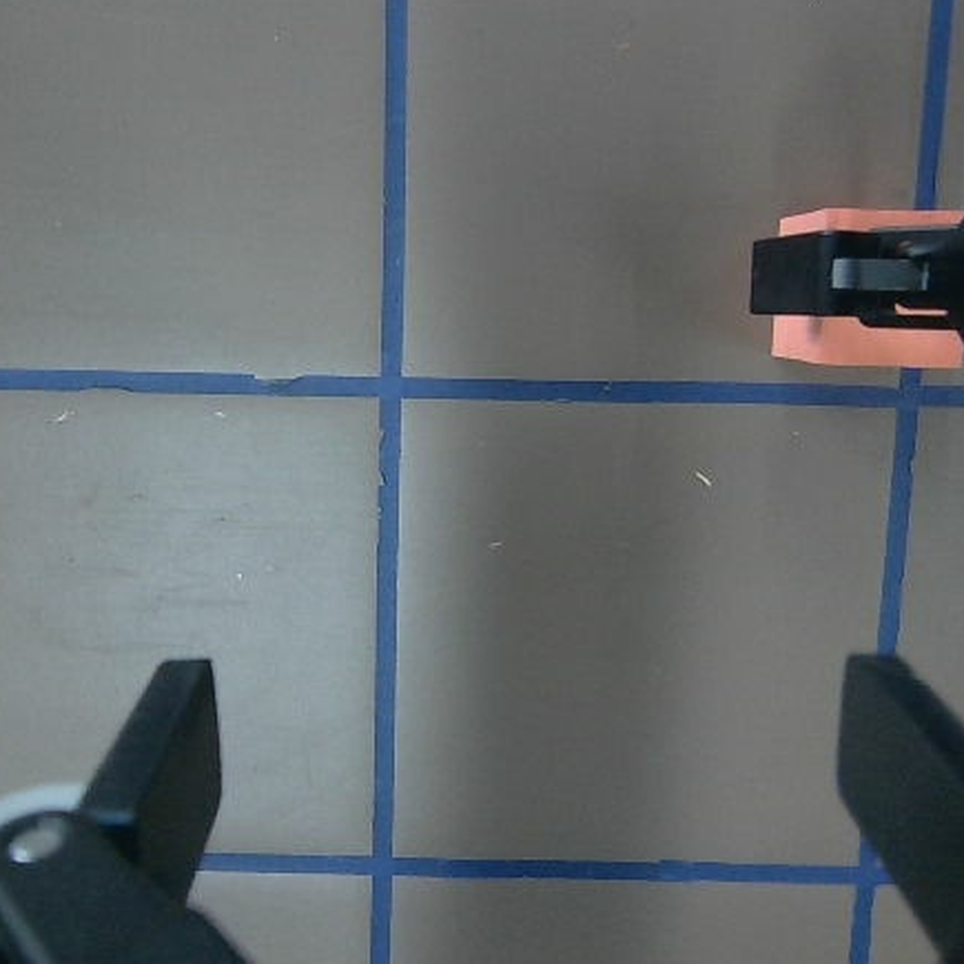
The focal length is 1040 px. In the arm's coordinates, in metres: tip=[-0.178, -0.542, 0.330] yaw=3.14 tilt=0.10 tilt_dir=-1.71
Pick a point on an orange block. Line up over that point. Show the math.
Orange block: pixel (825, 342)
Where the gripper would land: (484, 438)
Offset right in the picture ≈ 0.135 m
Offset up in the picture ≈ 0.043 m
Picture right, in the arm's axes = (cos(yaw), sin(yaw)) = (cos(3.14), sin(3.14)) = (-1.000, 0.002)
Picture up, in the arm's axes = (-sin(yaw), cos(yaw)) = (-0.002, -1.000)
Move = offset right · picture right + offset up · picture up = 0.135 · (-1.000, 0.002) + 0.043 · (-0.002, -1.000) = (-0.135, -0.043) m
Goal = tip + move = (-0.178, -0.542) + (-0.135, -0.043) = (-0.313, -0.585) m
Distance to move = √((-0.135)² + (-0.043)²) = 0.142 m
Already lined up (within 0.02 m)? 0.142 ≥ 0.02, so no
